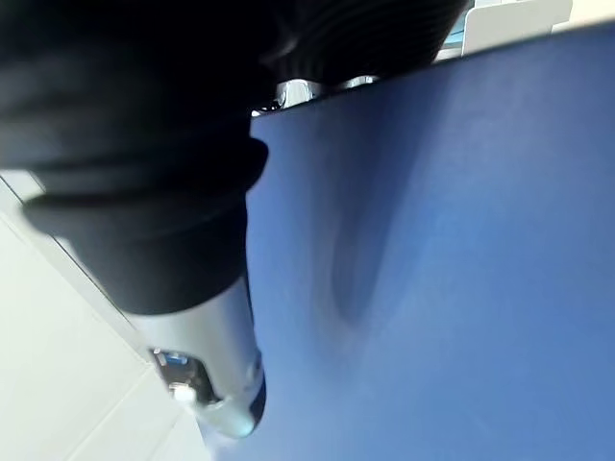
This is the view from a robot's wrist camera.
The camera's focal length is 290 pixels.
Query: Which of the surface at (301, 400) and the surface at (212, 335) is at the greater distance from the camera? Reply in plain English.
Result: The more distant is the surface at (301, 400).
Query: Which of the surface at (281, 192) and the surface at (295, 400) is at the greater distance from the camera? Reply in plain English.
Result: The more distant is the surface at (295, 400).
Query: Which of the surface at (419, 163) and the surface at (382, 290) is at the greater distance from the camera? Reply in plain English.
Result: The more distant is the surface at (382, 290).
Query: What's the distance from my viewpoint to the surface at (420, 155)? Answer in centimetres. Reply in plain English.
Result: Depth: 7.7 centimetres.
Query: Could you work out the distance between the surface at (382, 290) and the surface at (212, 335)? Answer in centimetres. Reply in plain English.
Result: roughly 8.5 centimetres
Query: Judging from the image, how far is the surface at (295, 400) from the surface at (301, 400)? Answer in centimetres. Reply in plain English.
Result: Roughly 0.6 centimetres in a straight line.
